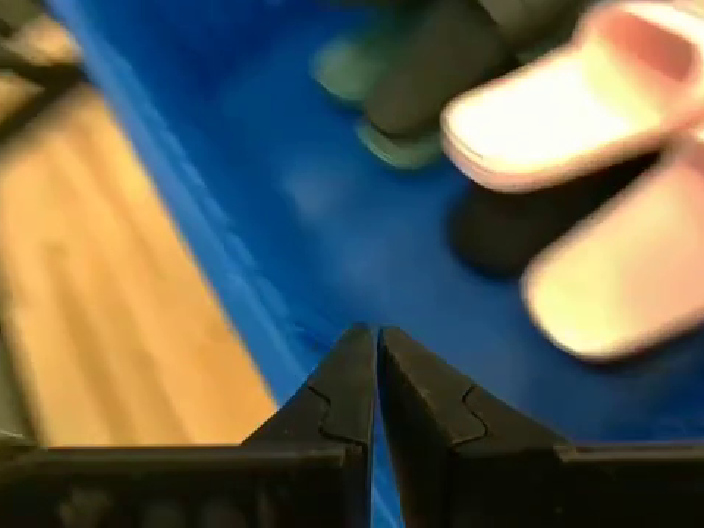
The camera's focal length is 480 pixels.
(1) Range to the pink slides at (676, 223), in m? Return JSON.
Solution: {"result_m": 0.298}
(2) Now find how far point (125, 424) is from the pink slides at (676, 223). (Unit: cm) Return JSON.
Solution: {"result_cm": 47.5}
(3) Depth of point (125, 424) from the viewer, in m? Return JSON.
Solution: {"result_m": 0.444}
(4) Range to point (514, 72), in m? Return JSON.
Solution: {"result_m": 0.374}
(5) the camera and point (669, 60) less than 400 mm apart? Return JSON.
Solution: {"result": true}
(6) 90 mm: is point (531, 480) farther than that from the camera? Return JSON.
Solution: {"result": false}
